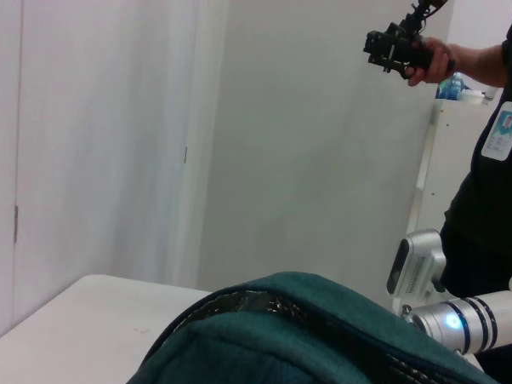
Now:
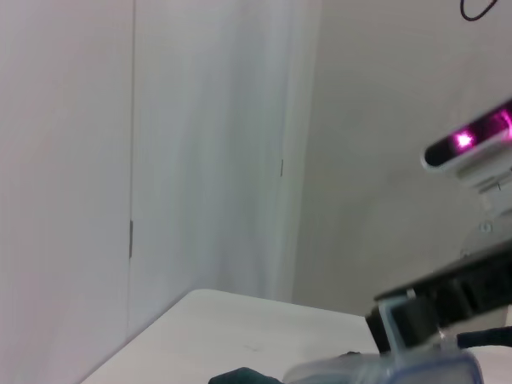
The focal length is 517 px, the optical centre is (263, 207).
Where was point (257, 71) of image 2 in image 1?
[158, 60]
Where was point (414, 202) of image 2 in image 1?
[312, 192]
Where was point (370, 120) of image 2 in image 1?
[273, 113]
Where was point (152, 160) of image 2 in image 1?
[41, 145]
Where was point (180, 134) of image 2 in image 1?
[72, 119]
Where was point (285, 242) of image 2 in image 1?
[188, 228]
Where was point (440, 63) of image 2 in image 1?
[338, 62]
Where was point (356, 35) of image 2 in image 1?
[262, 29]
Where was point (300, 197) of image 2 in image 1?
[205, 185]
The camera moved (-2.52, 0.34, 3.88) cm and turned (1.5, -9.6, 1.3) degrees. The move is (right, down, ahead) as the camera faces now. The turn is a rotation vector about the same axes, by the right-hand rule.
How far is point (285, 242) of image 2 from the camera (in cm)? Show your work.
Match in image 1: (188, 228)
Lens distortion: small
Without the rotation = (188, 228) rotated by (-1.5, 9.6, -1.3) degrees = (276, 242)
Disparity in x = 276 − 285 = -9 px, too small to triangulate
Depth ≈ 146.2 cm
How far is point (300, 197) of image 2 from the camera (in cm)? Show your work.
Match in image 1: (205, 185)
Lens distortion: small
Without the rotation = (205, 185) rotated by (-1.5, 9.6, -1.3) degrees = (292, 199)
Disparity in x = 292 − 300 = -8 px, too small to triangulate
Depth ≈ 162.1 cm
